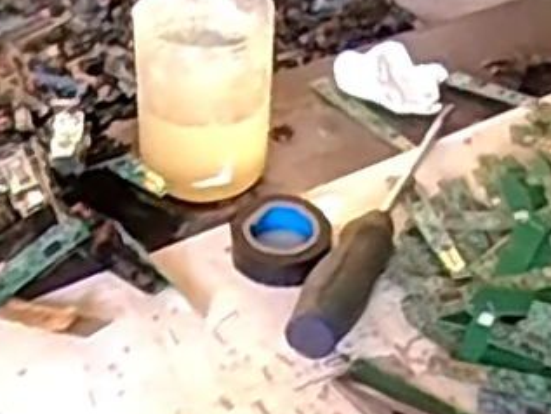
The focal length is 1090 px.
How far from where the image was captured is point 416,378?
1.660ft

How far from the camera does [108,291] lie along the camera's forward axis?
0.536m

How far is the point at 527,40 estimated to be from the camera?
2.654 feet

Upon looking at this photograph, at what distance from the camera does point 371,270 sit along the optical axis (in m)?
0.528

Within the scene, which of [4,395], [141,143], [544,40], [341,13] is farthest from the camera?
[341,13]

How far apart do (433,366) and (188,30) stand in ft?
0.761

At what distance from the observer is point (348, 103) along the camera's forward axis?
67.8cm

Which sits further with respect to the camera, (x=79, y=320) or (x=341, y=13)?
(x=341, y=13)

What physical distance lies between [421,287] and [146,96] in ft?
0.570

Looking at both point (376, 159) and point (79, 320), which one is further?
point (376, 159)

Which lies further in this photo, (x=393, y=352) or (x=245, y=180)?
(x=245, y=180)

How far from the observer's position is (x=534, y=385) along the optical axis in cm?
49.9

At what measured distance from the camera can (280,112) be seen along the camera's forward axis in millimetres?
687

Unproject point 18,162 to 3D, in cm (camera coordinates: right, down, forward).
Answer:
(-13.4, -2.3, 56.2)

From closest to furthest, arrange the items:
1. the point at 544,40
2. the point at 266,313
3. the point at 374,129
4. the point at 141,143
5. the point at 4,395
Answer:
the point at 4,395
the point at 266,313
the point at 141,143
the point at 374,129
the point at 544,40

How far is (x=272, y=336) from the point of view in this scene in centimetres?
51.7

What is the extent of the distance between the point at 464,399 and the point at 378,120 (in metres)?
0.223

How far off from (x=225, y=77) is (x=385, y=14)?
0.878 meters

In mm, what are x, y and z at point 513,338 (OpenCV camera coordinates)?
(110, 61, 515)

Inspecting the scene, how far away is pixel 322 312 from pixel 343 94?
0.226 meters

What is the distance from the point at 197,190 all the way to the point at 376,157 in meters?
0.114

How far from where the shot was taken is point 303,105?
68.4 centimetres

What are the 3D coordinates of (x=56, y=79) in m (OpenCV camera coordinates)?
(-0.262, -0.153, 1.292)
